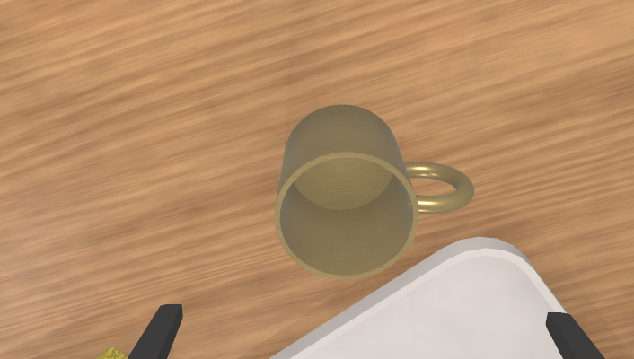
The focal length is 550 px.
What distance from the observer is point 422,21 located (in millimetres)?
324

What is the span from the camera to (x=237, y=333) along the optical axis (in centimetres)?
41.9

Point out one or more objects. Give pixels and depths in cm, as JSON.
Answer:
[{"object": "mug", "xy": [354, 195], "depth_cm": 36.6}]

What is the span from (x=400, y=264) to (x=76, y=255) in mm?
230

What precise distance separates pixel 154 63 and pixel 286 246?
14.1 cm

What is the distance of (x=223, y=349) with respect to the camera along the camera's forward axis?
42.6 centimetres

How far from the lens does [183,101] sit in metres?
0.345

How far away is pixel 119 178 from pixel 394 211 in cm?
18.2

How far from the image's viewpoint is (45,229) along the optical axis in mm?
384

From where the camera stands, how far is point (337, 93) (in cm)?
34.2

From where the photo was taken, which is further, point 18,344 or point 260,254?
point 18,344

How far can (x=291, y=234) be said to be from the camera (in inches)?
12.08

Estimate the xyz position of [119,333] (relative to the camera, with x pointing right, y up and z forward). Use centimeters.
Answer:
(-15.0, -11.7, 42.0)

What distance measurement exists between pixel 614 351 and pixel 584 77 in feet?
0.734

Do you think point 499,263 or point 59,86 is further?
point 499,263

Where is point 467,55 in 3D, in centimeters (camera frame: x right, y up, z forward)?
(9.1, 7.5, 33.2)

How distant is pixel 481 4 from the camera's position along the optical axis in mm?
320
